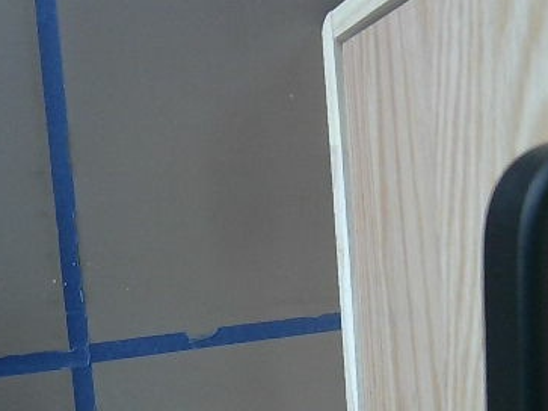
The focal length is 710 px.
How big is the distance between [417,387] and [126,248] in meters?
0.154

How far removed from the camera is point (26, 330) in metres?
0.334

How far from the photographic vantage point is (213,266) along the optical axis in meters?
0.358

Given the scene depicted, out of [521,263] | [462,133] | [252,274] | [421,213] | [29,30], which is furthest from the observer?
[252,274]

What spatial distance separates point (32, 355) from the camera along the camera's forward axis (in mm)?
335

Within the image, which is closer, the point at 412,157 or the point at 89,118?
the point at 412,157

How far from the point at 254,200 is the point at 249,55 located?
7.3 cm

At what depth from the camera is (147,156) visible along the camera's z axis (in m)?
0.349

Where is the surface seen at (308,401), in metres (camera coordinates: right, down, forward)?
(0.019, 0.105, 0.371)

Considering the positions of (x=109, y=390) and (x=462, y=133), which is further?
(x=109, y=390)

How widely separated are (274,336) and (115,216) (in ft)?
0.334

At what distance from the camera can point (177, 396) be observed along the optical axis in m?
0.353

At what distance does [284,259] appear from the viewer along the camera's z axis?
0.367m

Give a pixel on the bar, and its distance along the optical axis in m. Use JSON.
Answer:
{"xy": [521, 357], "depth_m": 0.131}

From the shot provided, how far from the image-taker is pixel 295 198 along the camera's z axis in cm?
36.9

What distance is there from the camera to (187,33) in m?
0.355

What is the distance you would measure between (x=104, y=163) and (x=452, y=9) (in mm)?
177

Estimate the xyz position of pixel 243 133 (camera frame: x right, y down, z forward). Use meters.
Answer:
(-0.015, -0.036, 0.362)
